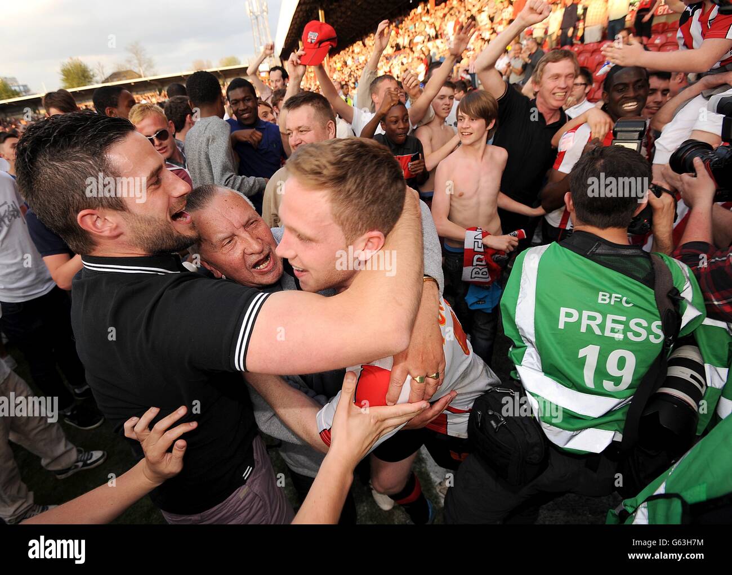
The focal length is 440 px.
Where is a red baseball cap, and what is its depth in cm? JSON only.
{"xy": [317, 41], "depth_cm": 238.4}
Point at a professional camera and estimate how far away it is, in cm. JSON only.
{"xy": [675, 402], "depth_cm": 98.9}
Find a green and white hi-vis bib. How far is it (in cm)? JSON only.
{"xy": [586, 339], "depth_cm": 103.3}
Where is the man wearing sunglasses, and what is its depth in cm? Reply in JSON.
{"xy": [160, 136], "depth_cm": 211.7}
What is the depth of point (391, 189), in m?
0.947
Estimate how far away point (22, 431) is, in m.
1.588
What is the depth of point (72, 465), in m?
1.801
